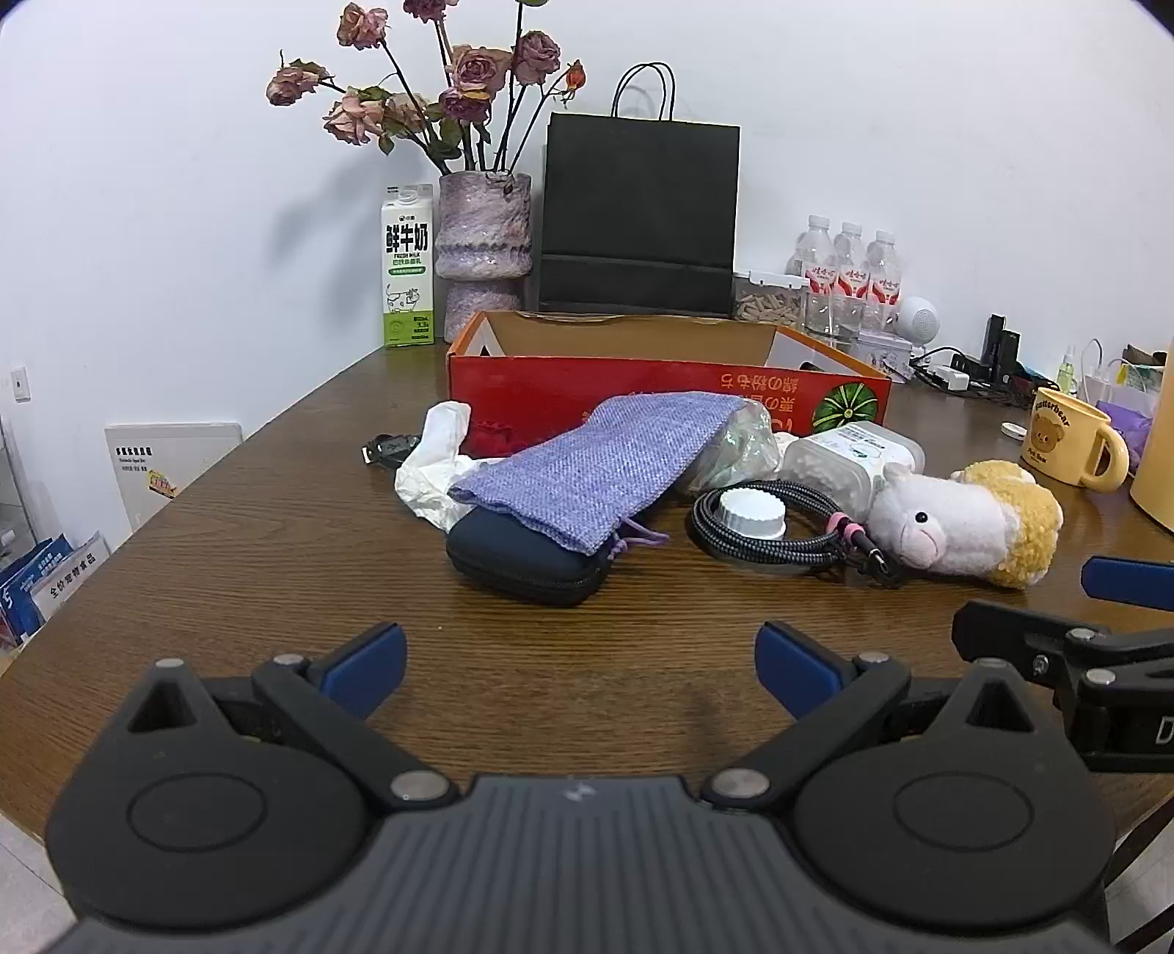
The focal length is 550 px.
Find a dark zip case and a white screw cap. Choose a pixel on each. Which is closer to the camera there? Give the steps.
Dark zip case: at (522, 558), depth ~ 22.4 cm
White screw cap: at (750, 514), depth ~ 28.3 cm
Depths: 22.4 < 28.3
Closer to the camera: dark zip case
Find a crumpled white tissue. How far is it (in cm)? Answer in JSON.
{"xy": [434, 463], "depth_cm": 29.3}
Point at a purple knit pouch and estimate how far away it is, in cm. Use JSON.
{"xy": [588, 470], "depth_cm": 25.9}
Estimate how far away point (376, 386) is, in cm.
54.6
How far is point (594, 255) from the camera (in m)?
0.675
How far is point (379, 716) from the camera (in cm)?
17.3
